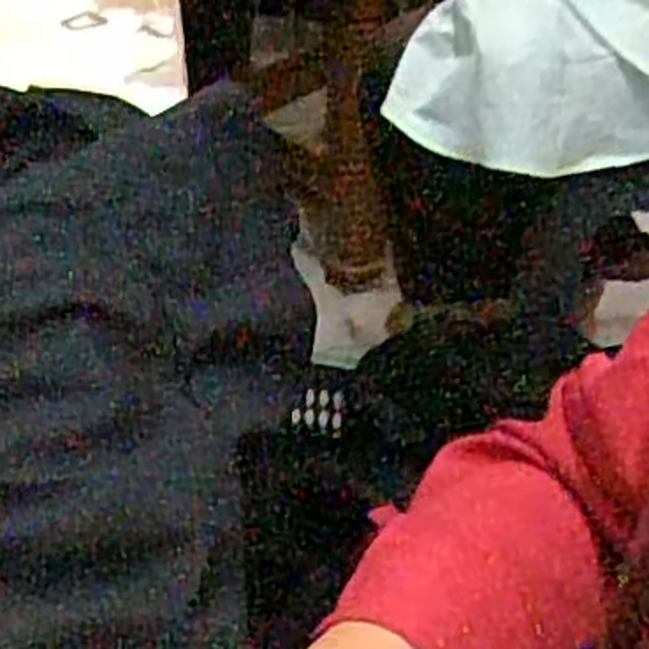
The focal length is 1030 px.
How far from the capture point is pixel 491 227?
1.01 m

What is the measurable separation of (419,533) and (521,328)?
69.8 cm

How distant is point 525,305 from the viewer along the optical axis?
1.06m

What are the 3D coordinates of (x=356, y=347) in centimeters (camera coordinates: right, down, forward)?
(4.3, 3.4, 160.9)

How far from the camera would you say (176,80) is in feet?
2.03

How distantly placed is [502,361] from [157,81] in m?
0.57

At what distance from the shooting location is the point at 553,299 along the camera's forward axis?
106.3 centimetres

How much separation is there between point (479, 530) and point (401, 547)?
0.092 ft

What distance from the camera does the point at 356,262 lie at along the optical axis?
1.54 m

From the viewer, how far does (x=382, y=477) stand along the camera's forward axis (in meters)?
1.07

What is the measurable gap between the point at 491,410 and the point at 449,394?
4.6 cm

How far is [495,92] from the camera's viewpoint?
0.97 metres

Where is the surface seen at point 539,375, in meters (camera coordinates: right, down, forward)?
(0.209, 0.050, 1.087)

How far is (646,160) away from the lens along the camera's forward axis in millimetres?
974

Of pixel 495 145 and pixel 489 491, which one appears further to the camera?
pixel 495 145

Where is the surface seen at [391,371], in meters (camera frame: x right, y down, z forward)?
(0.064, 0.047, 1.072)

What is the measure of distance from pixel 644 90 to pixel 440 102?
17.1cm

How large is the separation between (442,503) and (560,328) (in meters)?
0.70

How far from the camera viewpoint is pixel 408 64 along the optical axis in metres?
0.97
